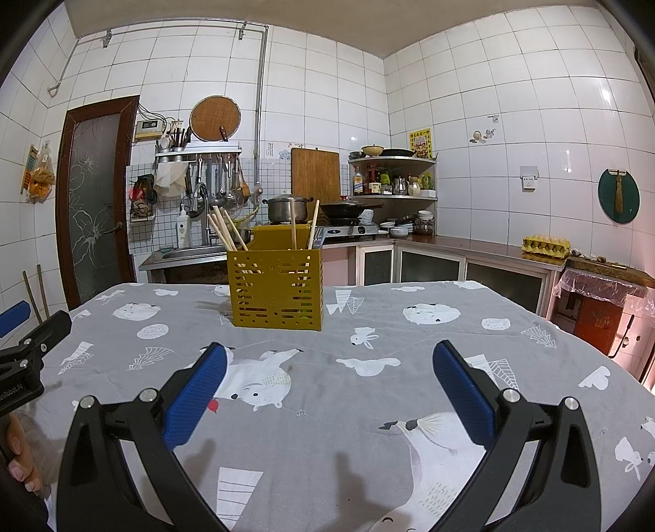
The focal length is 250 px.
Prompt: Depth of the point at x=539, y=252 from the viewer (centimeters)? Just the number.
Response: 104.2

Prompt: How far is the point at x=438, y=446 located from the point at x=128, y=281 (centimeters)? Just the number.
Response: 186.1

Prompt: Give the depth of the point at x=393, y=231 relative to the camera. Give it in centimeters. Just the number.
Response: 183.0

Prompt: What's the depth of the point at x=511, y=329 in this frame (centimeters)? Just the number.
Response: 34.3

Prompt: Please tell me whether the point at x=438, y=446 or the point at x=128, y=281 is farther from the camera.
Response: point at x=128, y=281

Prompt: Depth reading at the point at x=199, y=285 (centimeters)? Just the number.
Response: 60.7

Prompt: For this image, determine the depth of the point at x=313, y=262. Give it in centimeters. Just the number.
Response: 38.1

Prompt: Now find how far the point at x=393, y=231 is from the point at x=539, y=252. Give it in centimeters. Just the number.
Response: 106.6

